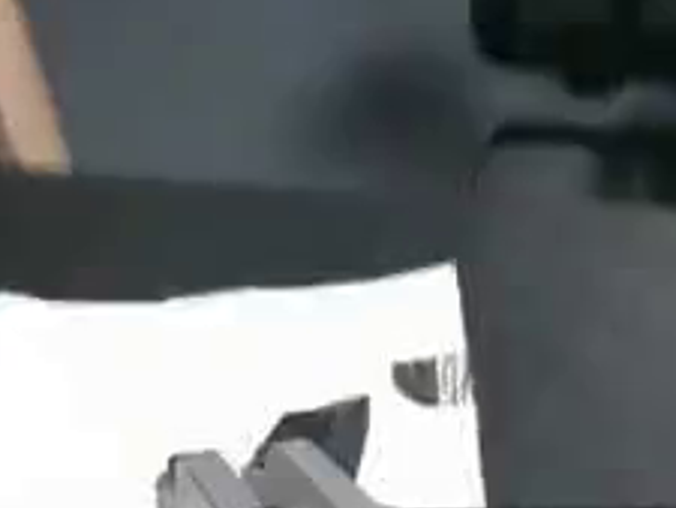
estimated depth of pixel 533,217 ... 15.6 inches.
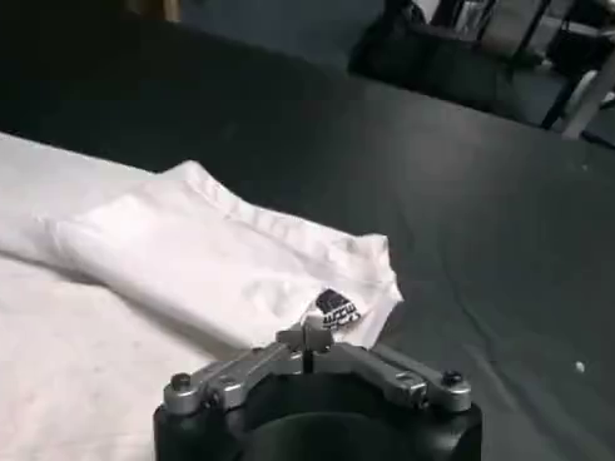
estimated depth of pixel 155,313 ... 9.5 inches.
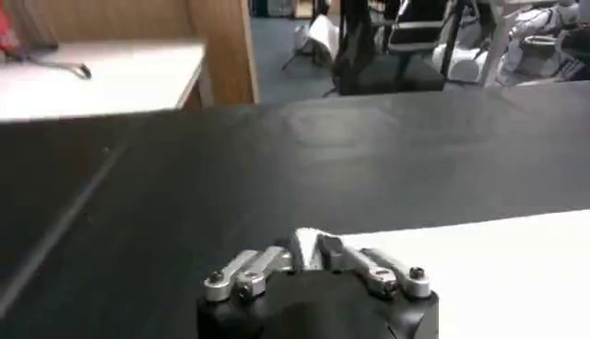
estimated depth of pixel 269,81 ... 123.3 inches.
